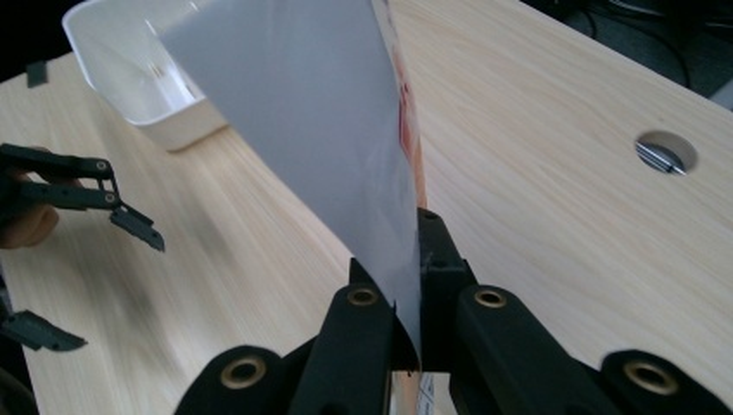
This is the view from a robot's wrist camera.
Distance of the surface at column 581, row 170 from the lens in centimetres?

32.3 centimetres

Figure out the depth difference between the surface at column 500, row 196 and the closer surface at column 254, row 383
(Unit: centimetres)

26.4 centimetres

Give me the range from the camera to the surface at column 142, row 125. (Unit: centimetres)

32.6 centimetres

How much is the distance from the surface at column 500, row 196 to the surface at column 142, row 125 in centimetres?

31.5 centimetres

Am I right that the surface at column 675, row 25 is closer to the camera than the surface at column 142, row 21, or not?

nope

